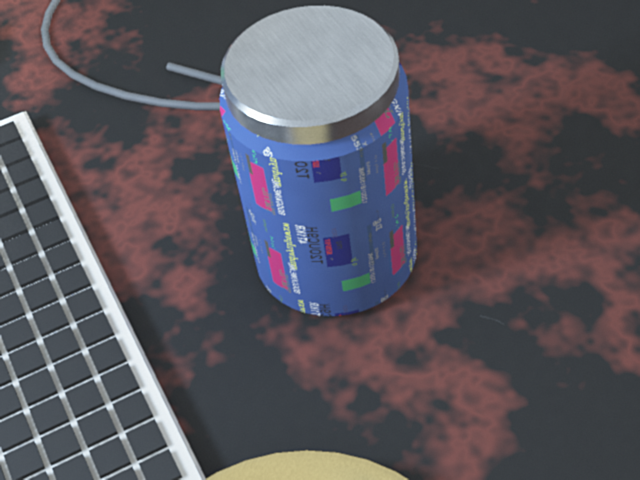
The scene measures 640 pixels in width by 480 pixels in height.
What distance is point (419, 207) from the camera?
2.093 ft

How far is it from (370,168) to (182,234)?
0.170 metres

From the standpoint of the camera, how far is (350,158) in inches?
19.70

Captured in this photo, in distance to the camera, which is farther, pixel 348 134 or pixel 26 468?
pixel 26 468

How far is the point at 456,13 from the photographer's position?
74.4 centimetres

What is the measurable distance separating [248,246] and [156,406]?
0.119 m

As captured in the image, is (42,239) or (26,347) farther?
(42,239)

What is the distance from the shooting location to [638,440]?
0.531m

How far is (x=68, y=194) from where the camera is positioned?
2.208 ft

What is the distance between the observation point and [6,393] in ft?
1.852

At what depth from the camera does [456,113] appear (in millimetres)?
684

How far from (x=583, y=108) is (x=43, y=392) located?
35.7 centimetres

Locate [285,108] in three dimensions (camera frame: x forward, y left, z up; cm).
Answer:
(49.1, 1.5, 5.8)

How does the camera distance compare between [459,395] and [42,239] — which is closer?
[459,395]

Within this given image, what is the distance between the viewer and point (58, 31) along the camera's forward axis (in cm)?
77.5

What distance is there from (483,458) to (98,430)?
0.188m

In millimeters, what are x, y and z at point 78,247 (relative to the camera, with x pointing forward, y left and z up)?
(626, 136, -4)
